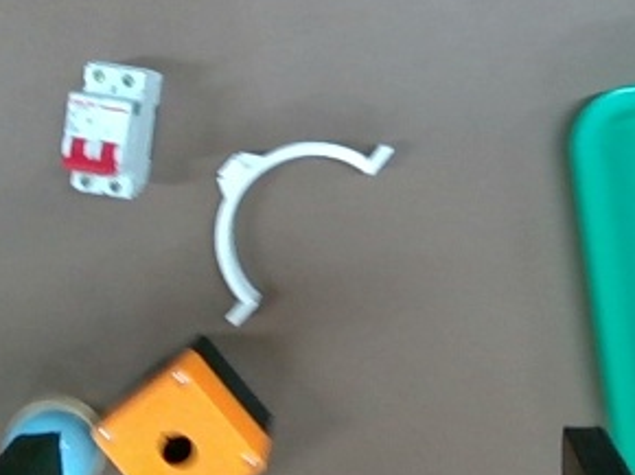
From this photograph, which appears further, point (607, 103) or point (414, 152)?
point (414, 152)

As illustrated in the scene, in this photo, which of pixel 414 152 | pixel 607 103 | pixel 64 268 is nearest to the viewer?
pixel 607 103

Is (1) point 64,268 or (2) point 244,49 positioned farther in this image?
(1) point 64,268

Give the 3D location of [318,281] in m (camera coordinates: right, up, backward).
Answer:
(0.001, -0.028, -0.573)

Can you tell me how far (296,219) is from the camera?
564mm

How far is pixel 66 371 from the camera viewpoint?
60.1 cm

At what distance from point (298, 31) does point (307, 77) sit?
0.030 m

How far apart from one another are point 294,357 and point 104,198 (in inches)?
6.54

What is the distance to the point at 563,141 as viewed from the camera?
1.765 ft

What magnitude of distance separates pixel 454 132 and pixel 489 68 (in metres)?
0.047

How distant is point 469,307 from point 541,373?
2.64 inches

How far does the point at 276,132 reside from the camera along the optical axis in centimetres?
55.2

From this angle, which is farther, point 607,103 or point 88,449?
point 88,449

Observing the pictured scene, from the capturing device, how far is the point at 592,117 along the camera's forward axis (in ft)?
1.681

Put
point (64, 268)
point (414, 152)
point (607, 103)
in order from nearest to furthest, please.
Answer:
point (607, 103)
point (414, 152)
point (64, 268)

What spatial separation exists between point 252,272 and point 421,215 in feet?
0.389

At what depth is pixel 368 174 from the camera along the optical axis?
0.549m

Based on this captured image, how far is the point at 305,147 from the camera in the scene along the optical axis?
54.1 cm

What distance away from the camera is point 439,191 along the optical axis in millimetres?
552

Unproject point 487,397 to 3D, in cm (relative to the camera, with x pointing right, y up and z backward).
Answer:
(11.5, -10.7, -58.3)

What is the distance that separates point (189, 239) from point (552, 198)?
24.1 cm

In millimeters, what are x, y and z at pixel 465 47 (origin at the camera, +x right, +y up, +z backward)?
(95, 122, -529)

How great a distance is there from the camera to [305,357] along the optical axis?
23.08 inches
